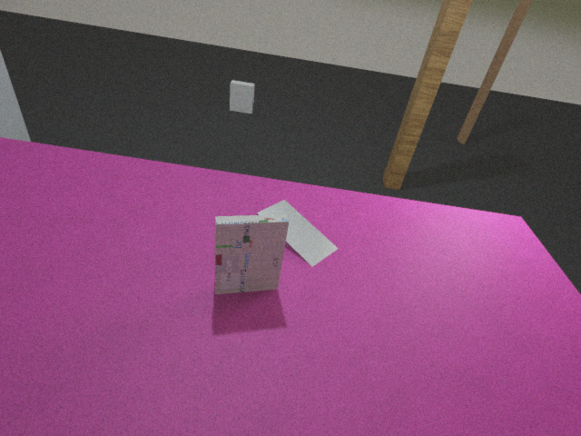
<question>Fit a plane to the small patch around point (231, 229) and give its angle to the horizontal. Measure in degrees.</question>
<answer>90</answer>
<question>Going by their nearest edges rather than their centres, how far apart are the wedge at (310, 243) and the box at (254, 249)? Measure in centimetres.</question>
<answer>8.4</answer>
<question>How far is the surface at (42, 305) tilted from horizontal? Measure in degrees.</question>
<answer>0</answer>
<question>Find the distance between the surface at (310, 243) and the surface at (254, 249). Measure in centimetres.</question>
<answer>20.1</answer>
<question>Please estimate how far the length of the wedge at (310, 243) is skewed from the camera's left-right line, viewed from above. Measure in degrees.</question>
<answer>44</answer>
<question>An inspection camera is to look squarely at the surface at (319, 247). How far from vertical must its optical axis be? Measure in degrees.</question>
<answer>11</answer>
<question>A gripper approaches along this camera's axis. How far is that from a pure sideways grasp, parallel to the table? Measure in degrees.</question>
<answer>37</answer>
